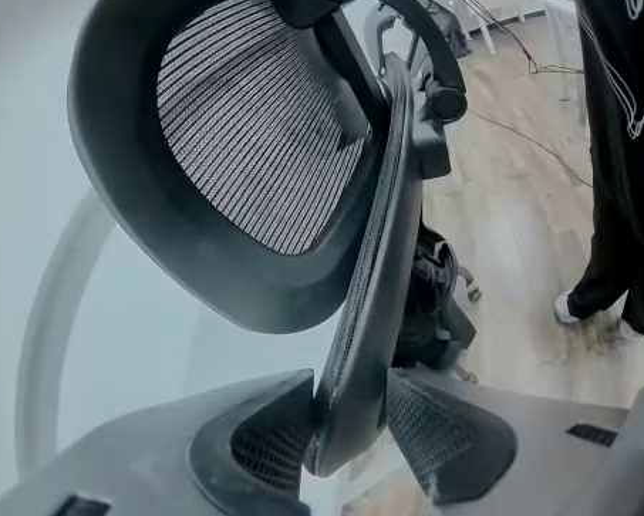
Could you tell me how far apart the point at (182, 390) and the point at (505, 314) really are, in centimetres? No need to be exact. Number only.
151
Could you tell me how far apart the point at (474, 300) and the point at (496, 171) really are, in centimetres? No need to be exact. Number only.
79
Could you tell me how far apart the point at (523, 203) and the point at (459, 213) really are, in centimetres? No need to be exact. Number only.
35
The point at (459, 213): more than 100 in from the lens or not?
No
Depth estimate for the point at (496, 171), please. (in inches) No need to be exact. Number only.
38
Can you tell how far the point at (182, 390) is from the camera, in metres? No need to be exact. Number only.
0.85
